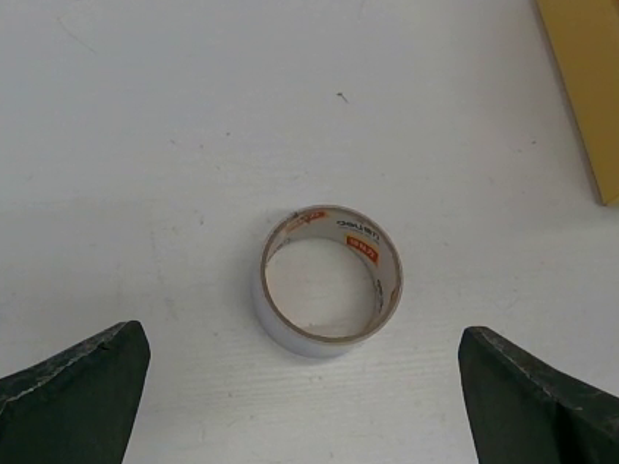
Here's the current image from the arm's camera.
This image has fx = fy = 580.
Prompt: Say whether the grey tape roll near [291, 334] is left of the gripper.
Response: Yes.

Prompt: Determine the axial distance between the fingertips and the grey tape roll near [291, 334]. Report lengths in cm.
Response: Around 9.6 cm.

